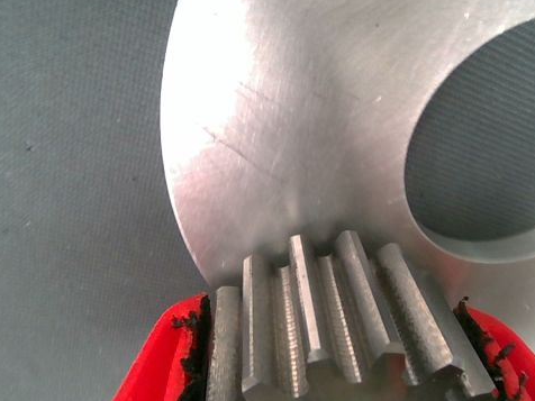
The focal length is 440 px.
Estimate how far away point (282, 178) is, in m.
0.082
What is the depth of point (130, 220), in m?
0.087
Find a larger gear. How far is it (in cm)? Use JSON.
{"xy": [345, 367], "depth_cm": 6.5}
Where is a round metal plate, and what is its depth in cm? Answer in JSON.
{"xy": [313, 48], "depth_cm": 7.1}
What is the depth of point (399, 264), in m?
0.085
